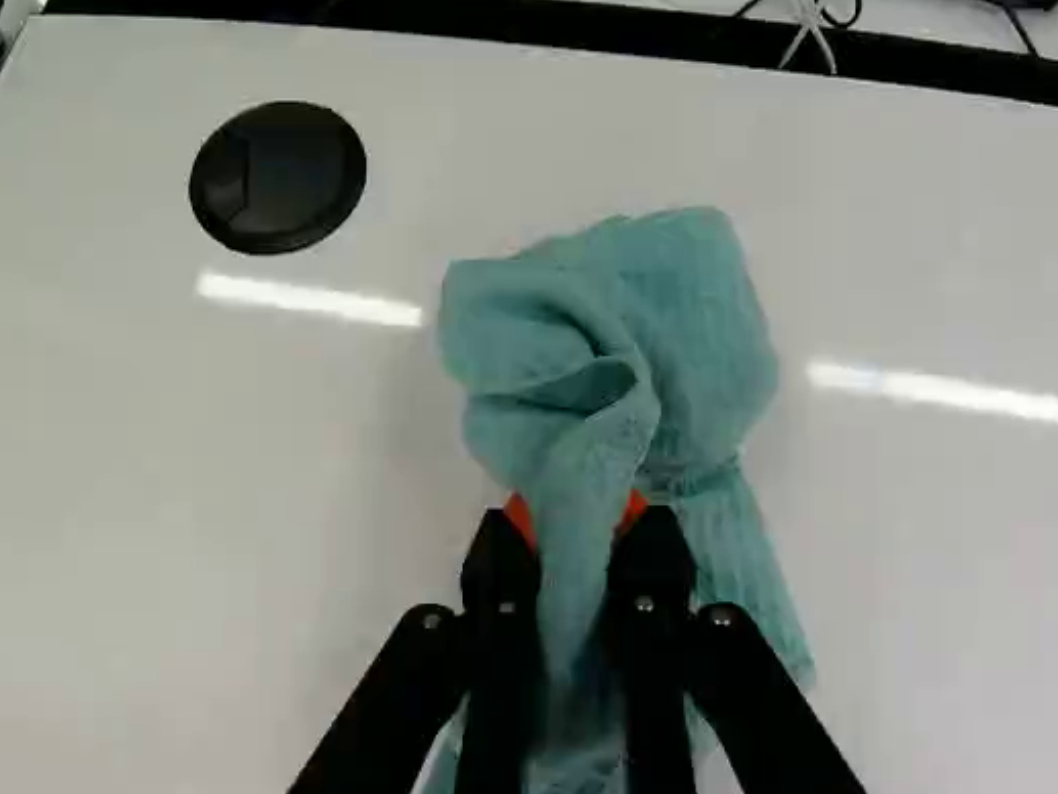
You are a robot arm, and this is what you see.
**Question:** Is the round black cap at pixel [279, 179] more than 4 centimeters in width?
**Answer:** Yes.

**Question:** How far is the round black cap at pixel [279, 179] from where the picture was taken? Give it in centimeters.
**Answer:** Depth: 24.2 centimeters.

